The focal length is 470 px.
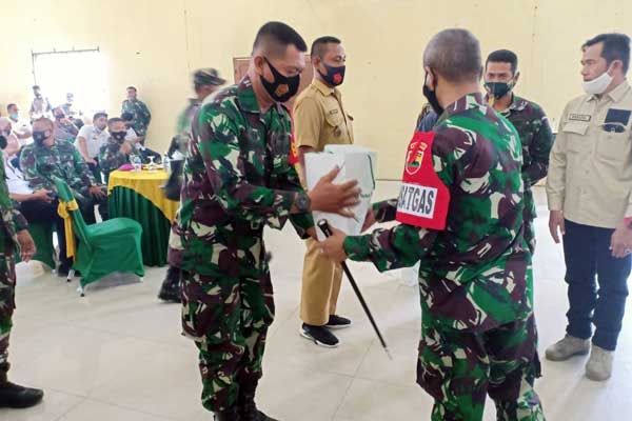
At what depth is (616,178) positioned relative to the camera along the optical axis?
87.1 inches

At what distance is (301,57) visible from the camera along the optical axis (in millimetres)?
1606

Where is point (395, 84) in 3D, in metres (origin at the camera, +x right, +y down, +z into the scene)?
(1.28, -2.02, 7.54)

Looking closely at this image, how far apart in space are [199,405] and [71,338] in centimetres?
118

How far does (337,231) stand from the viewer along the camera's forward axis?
151 centimetres

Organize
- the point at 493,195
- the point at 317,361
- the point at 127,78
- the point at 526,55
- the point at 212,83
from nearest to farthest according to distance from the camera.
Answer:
the point at 493,195 < the point at 317,361 < the point at 212,83 < the point at 526,55 < the point at 127,78

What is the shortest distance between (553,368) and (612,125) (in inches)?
49.1

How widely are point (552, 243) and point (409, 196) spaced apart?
3884mm

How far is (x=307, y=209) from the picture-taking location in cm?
151

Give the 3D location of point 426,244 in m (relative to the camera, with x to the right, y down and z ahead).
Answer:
(0.29, 0.09, 1.24)

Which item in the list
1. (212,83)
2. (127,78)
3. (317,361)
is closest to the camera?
(317,361)

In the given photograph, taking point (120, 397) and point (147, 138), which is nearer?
point (120, 397)

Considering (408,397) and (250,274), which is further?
(408,397)

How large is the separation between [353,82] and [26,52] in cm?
705

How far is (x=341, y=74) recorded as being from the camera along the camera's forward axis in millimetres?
2611

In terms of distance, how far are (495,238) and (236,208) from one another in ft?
2.50

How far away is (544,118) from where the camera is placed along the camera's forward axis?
93.2 inches

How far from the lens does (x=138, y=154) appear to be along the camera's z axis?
5.00m

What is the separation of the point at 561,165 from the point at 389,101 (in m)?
5.44

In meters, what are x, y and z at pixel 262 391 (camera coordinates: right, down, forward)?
(-0.26, 0.88, 2.29)

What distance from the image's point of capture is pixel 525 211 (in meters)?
2.22

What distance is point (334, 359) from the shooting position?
2545 millimetres

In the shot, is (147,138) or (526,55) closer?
(526,55)
